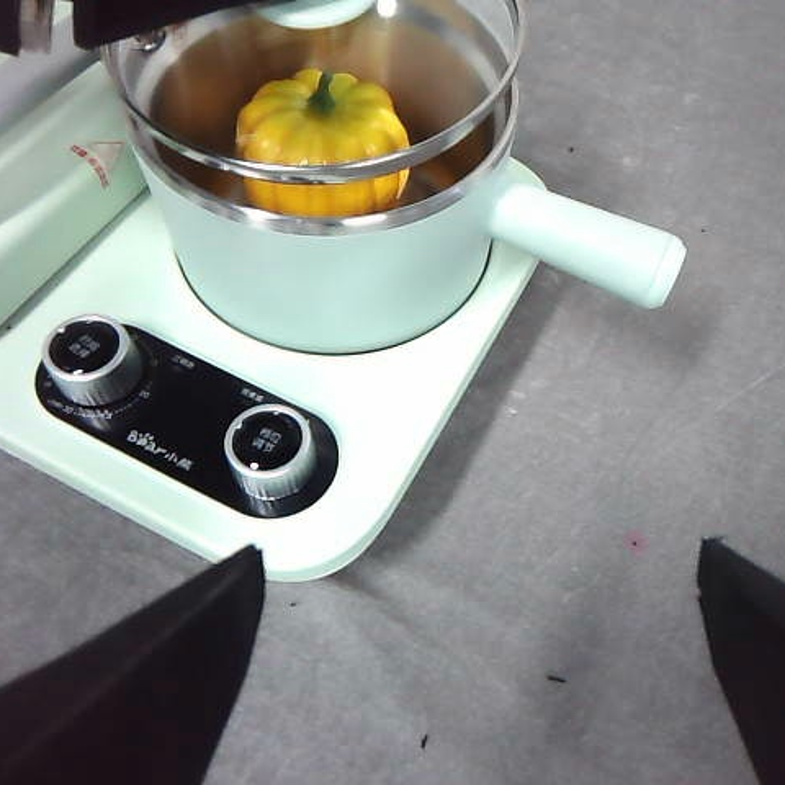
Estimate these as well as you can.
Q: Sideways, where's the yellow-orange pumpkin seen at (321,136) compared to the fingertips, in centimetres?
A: left by 7.1 cm
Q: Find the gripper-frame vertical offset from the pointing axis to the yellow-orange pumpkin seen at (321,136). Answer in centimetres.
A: up by 5.8 cm
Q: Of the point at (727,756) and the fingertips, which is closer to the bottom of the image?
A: the point at (727,756)
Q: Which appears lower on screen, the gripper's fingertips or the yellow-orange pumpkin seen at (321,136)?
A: the gripper's fingertips
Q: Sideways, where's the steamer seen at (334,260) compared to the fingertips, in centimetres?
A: left by 5.5 cm
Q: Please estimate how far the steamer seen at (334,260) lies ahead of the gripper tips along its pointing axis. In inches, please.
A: 6.8 in
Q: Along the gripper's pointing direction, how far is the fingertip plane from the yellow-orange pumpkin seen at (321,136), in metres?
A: 0.245 m
